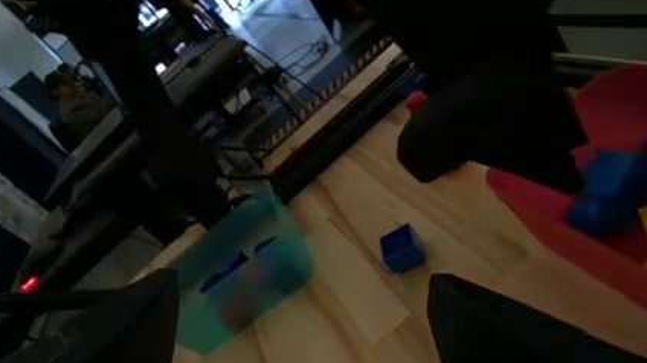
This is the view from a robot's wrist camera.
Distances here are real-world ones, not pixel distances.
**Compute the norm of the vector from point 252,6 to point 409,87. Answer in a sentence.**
The distance is about 3.853 metres.

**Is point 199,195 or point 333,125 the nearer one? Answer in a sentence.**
The nearer one is point 199,195.

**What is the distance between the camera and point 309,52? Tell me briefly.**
Looks like 3.728 metres.

